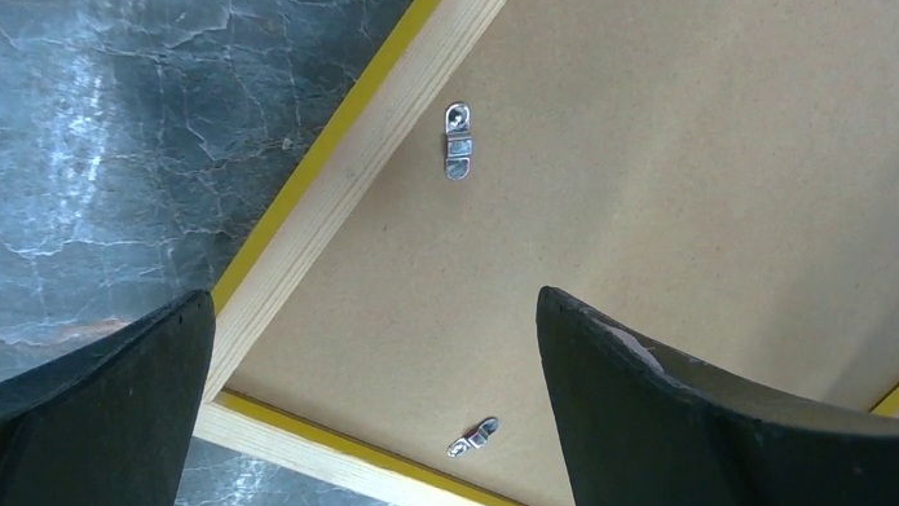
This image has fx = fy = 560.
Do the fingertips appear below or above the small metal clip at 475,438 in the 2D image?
The fingertips appear above the small metal clip at 475,438 in the 2D image.
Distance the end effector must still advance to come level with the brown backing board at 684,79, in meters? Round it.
Approximately 0.08 m.
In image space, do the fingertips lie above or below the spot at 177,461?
The fingertips appear above the spot at 177,461 in the photo.
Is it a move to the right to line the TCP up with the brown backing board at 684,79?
yep
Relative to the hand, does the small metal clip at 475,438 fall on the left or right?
That's right.
